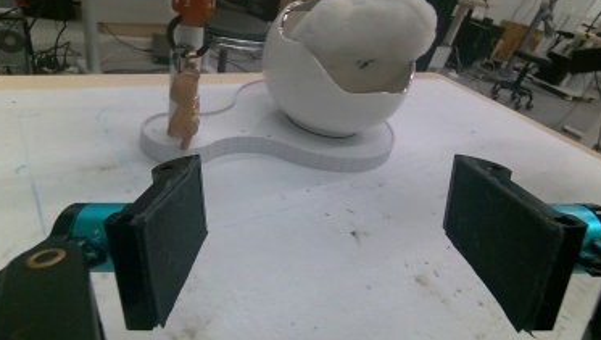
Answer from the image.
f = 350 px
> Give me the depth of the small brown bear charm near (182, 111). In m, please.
0.26 metres
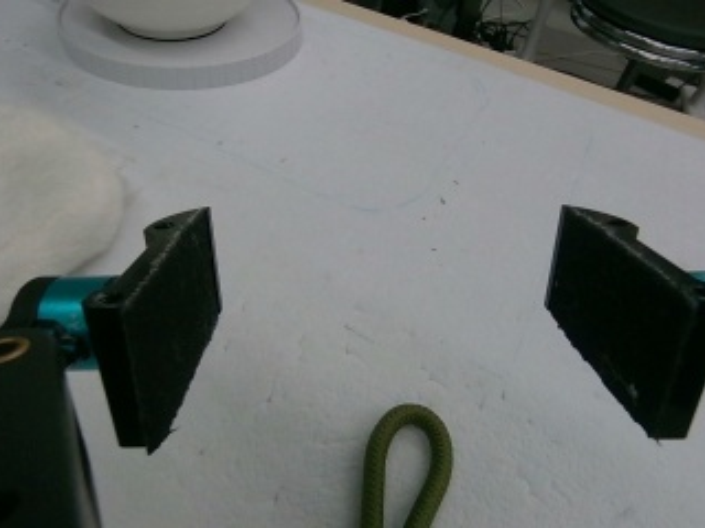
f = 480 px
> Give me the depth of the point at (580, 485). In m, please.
0.16 metres
